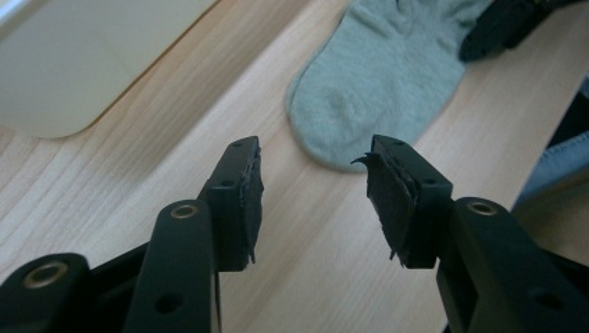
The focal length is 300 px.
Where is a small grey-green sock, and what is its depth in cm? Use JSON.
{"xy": [372, 86], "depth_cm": 18.6}
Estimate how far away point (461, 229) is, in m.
0.068
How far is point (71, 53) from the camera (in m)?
0.120
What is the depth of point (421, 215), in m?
0.078
